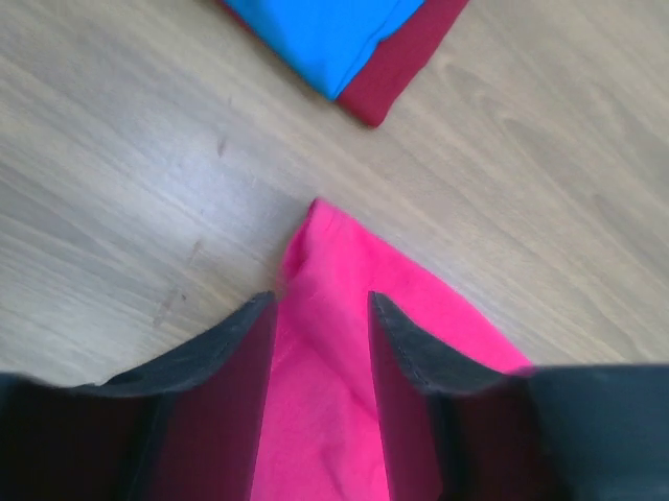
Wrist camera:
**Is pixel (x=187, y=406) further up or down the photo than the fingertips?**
down

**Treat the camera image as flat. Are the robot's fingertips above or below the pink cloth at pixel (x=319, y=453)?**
above

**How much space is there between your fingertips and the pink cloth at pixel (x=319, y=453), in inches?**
approx. 5.3in

